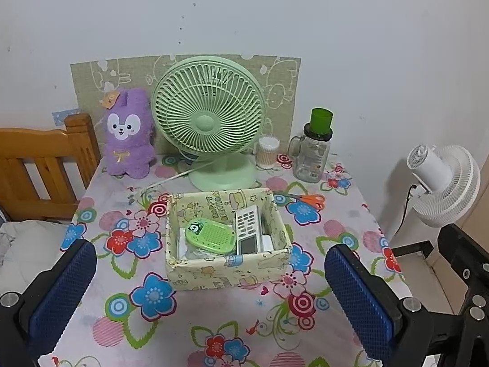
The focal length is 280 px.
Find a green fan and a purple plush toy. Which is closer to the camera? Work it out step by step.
Green fan: at (209, 105), depth ≈ 48.5 cm
Purple plush toy: at (129, 153), depth ≈ 67.7 cm
Compare the depths: 48.5 < 67.7
Closer: green fan
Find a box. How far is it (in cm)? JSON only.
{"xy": [248, 268], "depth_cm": 41.8}
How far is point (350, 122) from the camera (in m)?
0.76
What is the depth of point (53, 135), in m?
0.72
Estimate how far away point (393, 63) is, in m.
0.65
